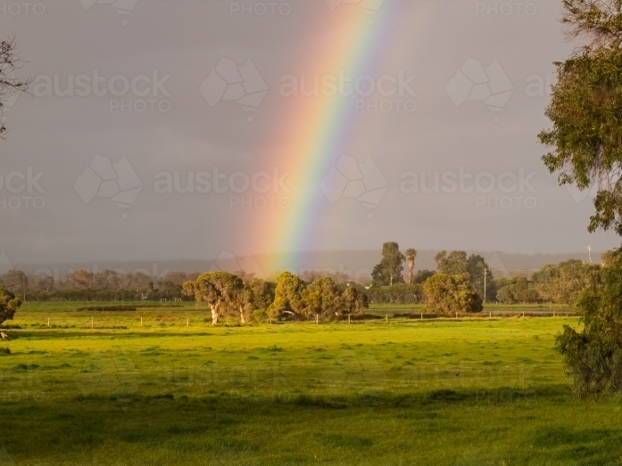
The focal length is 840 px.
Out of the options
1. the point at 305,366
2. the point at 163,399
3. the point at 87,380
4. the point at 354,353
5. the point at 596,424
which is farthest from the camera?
the point at 354,353

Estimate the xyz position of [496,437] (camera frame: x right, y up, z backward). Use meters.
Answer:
(4.54, -5.01, -20.60)

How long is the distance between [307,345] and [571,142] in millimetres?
42074

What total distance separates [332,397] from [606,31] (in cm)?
1576

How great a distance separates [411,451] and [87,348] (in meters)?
36.4

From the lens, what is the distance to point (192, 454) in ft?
61.8

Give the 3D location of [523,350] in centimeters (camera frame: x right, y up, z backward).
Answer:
(1268, -703, -5022)

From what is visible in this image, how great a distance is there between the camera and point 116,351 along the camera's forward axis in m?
49.6

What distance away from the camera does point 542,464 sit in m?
17.4

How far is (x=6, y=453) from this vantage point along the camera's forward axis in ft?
60.6

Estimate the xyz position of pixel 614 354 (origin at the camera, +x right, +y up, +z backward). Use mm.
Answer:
(5529, -2212, -15357)

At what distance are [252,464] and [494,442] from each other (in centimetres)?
608

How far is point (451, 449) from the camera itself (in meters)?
19.2

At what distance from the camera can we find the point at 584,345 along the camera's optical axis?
1619 cm

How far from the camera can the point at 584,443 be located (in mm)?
19018

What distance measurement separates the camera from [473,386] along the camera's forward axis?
31949 millimetres

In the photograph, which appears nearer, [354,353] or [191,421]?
[191,421]

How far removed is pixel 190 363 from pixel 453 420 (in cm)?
2159

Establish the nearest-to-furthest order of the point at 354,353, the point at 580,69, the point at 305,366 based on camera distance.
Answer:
the point at 580,69, the point at 305,366, the point at 354,353

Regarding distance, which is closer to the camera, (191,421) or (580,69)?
(580,69)

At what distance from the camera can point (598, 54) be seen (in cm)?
1655

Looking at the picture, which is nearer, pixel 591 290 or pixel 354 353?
pixel 591 290

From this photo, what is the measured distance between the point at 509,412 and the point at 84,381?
16.5 meters
